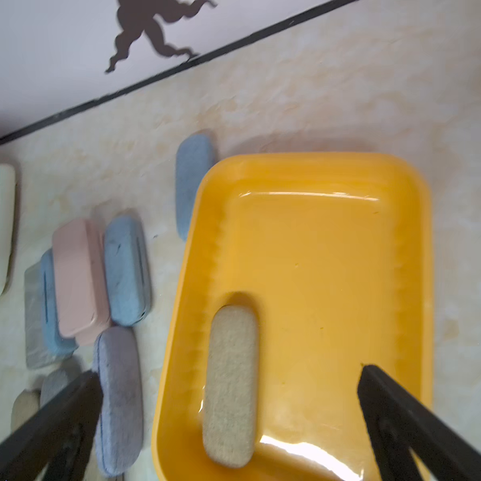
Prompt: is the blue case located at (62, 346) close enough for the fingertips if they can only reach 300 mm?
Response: Nope

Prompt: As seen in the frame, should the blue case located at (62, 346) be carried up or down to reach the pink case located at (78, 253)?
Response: up

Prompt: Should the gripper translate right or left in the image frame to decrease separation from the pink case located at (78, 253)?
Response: left

